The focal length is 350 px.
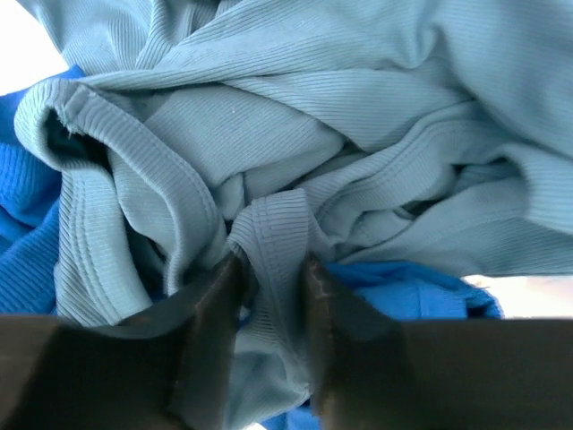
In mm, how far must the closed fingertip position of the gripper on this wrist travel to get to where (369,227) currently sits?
46

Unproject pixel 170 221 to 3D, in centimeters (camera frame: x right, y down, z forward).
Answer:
(-4.2, 0.0, 12.6)

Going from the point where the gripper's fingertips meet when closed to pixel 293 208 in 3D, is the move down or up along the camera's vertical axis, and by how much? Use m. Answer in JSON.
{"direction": "up", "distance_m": 0.021}

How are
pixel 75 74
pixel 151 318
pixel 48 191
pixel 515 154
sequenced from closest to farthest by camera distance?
pixel 151 318
pixel 515 154
pixel 48 191
pixel 75 74

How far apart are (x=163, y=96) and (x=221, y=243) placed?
6.5 centimetres

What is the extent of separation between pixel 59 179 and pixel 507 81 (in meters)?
0.17

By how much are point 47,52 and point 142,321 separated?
0.661 feet

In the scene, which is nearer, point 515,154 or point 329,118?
point 515,154

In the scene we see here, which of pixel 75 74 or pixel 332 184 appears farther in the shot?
pixel 75 74

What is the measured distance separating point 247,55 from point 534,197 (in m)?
0.11

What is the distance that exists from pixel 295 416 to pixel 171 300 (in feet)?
0.30

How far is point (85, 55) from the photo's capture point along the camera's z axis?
0.18m

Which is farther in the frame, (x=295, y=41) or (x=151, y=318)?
(x=295, y=41)

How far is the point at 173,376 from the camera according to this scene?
0.06 meters

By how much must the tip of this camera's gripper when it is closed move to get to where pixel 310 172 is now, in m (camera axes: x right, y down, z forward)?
(0.016, -0.037, 0.003)

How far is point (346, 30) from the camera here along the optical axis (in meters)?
0.14

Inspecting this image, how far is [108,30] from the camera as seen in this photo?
0.582 ft

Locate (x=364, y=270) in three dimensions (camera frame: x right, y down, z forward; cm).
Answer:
(3.5, 2.2, 15.8)

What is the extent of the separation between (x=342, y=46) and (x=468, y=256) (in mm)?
108

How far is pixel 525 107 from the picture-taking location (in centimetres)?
11.1

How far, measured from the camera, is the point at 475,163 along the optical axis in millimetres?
146

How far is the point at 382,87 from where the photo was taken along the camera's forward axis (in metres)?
0.14

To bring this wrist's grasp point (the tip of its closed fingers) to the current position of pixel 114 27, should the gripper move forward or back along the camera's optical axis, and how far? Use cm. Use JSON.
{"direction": "forward", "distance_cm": 2.8}

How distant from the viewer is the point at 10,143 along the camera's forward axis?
0.12m

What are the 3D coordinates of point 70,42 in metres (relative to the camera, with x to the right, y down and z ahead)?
(-0.118, -0.097, 0.189)

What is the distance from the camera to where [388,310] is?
0.14m

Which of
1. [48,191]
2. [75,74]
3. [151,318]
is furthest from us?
[75,74]
